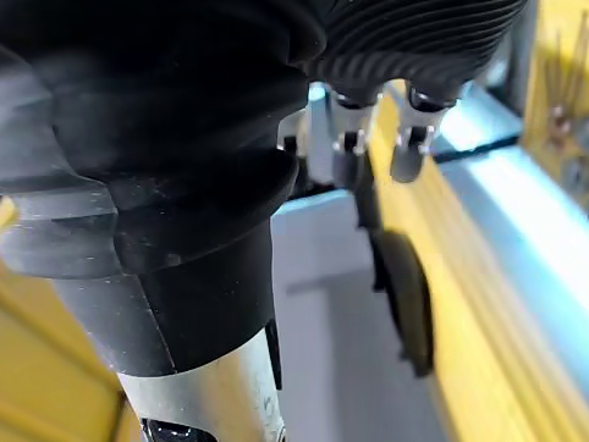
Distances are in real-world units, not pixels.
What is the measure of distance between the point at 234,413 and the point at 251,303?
33mm

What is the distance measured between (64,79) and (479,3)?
8.3 cm

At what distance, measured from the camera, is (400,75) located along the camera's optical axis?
10.7 cm

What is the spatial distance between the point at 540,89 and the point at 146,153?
43.76 inches

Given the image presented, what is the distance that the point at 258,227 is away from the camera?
77 mm

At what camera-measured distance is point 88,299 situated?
75mm

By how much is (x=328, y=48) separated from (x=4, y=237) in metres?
0.081

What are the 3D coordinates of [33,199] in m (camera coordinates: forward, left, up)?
(0.063, 0.044, 0.004)

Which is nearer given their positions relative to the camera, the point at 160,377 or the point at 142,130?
the point at 142,130

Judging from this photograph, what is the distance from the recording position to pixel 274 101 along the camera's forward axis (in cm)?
6.5

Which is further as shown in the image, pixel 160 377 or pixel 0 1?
pixel 160 377

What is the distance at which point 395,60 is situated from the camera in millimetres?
100

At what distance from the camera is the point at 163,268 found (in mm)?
69

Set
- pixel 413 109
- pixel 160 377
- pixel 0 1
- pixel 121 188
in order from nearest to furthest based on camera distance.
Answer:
pixel 0 1 < pixel 121 188 < pixel 160 377 < pixel 413 109

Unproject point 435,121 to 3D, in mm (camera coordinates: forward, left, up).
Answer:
(155, -59, 42)

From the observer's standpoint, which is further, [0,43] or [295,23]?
[295,23]

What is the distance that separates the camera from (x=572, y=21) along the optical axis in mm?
781

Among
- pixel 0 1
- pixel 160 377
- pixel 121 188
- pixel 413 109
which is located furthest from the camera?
pixel 413 109

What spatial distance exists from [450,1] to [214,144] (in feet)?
0.203

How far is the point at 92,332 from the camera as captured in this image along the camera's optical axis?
3.21 inches

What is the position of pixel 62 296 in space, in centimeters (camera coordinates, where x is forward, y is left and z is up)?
(7.5, 4.7, -1.5)

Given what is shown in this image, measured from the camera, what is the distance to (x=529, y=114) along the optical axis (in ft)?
3.194
